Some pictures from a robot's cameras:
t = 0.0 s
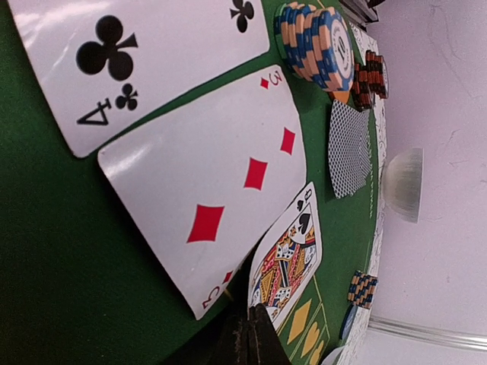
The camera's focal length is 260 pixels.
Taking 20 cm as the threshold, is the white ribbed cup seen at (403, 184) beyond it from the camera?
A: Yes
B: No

A

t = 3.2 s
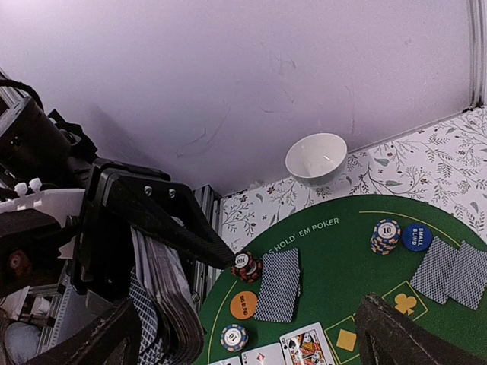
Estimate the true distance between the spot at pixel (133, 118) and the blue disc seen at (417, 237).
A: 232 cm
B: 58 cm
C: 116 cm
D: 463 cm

B

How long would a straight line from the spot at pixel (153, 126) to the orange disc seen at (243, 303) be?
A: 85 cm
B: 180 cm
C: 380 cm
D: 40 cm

D

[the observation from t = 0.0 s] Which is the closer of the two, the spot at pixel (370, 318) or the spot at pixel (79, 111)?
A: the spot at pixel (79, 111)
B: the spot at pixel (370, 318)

A

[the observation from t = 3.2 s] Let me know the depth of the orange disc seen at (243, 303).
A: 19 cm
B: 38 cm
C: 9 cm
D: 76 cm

B

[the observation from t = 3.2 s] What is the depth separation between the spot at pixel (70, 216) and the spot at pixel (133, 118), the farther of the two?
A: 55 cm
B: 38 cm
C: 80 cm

B

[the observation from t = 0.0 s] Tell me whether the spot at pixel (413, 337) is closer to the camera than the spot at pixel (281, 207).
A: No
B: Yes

A

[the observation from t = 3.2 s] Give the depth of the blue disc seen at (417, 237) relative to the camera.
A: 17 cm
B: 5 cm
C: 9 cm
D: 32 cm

D

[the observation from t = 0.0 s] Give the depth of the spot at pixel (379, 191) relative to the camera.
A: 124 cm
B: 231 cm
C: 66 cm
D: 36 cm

D

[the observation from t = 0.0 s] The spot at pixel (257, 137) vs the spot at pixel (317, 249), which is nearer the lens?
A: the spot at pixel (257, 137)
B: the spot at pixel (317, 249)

A

